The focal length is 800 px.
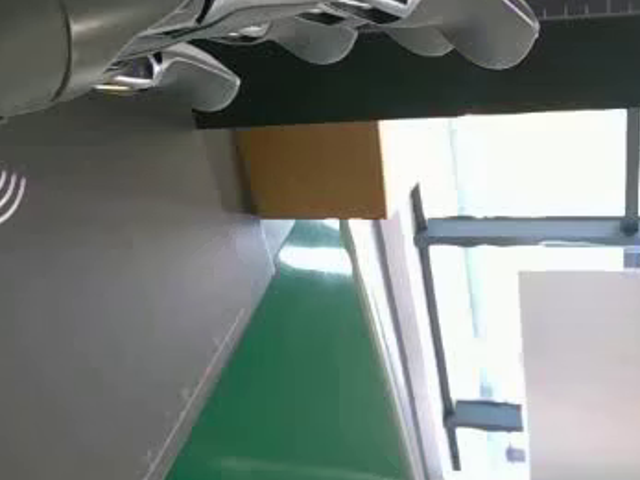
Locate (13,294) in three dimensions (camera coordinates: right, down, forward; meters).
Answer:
(-0.130, 0.023, 0.339)

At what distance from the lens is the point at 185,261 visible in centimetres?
47.2

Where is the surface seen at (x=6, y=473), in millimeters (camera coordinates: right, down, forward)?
(-131, 98, 332)

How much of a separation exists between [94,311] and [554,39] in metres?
0.26

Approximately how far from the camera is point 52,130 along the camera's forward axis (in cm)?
36.5

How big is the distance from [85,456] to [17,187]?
0.13 metres

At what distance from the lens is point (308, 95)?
438mm

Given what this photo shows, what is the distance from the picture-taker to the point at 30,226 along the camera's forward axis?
35.0 centimetres

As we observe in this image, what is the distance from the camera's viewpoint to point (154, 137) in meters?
0.44

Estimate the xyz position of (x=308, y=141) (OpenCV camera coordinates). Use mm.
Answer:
(-7, -65, 528)

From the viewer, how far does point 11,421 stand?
0.34 meters

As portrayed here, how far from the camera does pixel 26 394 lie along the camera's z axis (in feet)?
1.14

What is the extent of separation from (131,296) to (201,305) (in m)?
0.07

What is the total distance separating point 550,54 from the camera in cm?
38.5

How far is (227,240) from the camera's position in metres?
0.52
